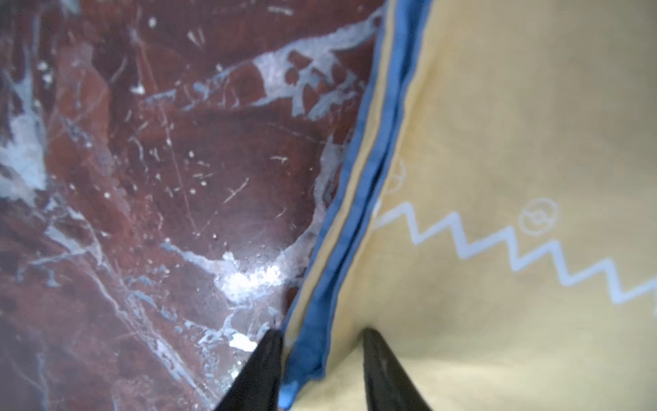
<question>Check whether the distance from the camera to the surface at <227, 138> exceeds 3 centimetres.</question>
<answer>yes</answer>
